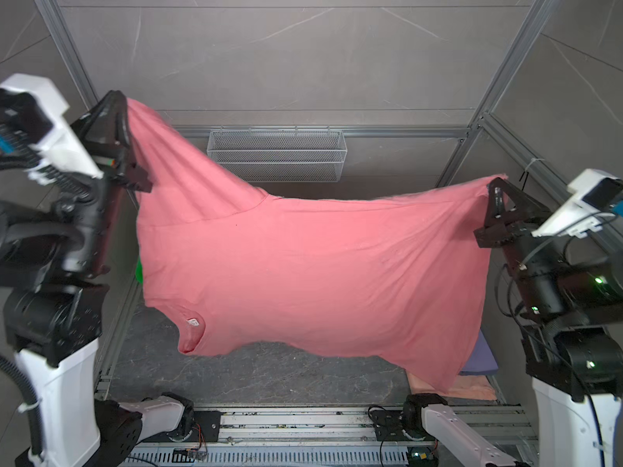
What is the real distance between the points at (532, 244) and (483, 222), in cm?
7.5
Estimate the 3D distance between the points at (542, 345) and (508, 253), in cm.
12.5
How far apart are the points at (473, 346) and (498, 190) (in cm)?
31.5
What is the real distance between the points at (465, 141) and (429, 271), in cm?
68.4
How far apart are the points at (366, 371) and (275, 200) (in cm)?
67.8
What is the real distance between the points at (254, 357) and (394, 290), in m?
0.51
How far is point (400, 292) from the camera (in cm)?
54.7
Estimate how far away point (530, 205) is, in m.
0.38
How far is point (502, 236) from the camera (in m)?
0.39
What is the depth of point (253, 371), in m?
0.85
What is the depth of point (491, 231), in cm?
40.6
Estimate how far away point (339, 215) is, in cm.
42.7
